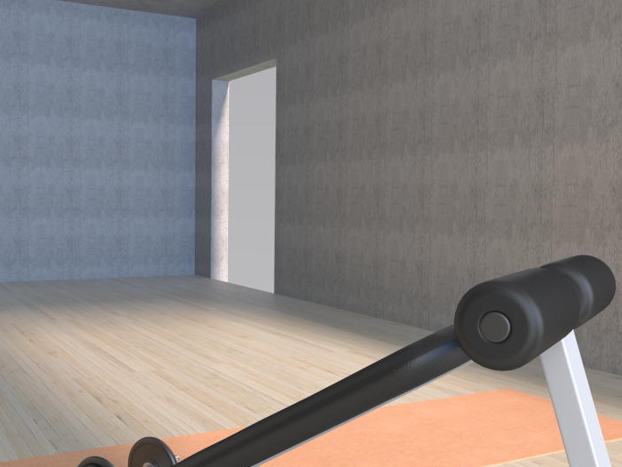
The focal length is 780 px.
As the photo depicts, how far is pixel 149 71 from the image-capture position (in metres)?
8.14

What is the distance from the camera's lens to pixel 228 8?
25.0ft

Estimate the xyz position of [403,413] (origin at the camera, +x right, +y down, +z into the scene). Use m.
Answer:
(0.35, 0.69, 3.00)

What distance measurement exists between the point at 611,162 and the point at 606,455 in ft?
10.4

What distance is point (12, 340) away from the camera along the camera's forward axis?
4.44 metres

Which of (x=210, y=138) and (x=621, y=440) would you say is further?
(x=210, y=138)

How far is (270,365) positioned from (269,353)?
0.31 metres

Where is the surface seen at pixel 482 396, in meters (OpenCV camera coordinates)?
(0.72, 0.69, 3.29)

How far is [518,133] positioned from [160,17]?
5042mm

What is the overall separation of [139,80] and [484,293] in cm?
782

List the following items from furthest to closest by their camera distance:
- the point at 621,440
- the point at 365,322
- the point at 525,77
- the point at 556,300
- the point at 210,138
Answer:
the point at 210,138, the point at 365,322, the point at 525,77, the point at 621,440, the point at 556,300

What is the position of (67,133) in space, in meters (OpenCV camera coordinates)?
(-2.44, -1.00, 7.74)

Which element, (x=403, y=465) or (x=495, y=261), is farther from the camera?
(x=495, y=261)

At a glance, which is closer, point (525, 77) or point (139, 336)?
point (525, 77)

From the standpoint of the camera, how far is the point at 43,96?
7.61 m

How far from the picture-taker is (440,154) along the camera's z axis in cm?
487

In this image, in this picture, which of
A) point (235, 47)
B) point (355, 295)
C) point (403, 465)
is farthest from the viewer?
point (235, 47)

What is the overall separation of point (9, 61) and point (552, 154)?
549cm

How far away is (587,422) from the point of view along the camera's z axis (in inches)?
33.2

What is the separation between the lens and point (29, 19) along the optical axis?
24.7 ft

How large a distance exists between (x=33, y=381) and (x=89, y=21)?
5.27 metres

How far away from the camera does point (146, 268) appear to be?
323 inches

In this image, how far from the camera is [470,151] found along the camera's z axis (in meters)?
4.63
